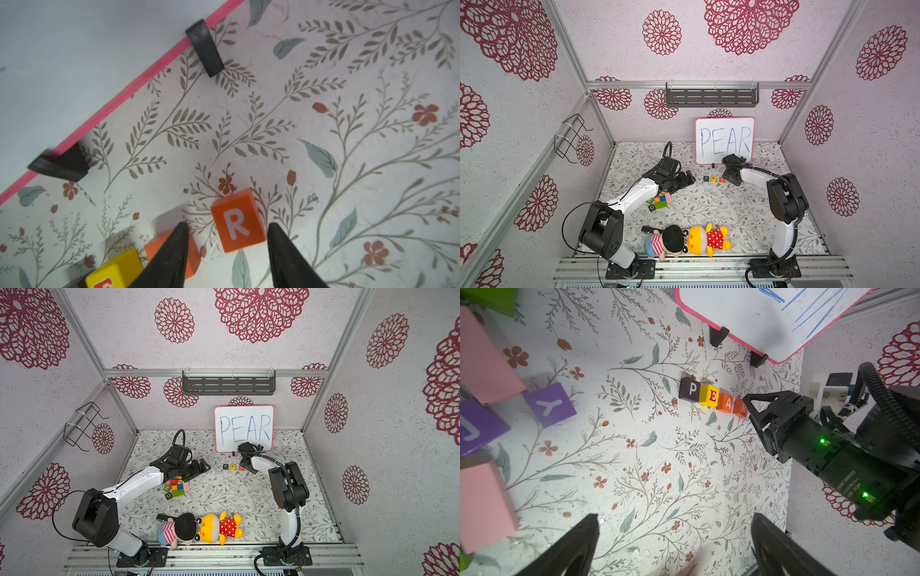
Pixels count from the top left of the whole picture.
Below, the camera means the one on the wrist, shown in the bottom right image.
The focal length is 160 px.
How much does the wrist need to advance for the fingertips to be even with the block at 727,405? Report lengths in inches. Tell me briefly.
About 9.0 in, forward only.
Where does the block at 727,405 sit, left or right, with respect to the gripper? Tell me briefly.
Right for the block at 727,405.
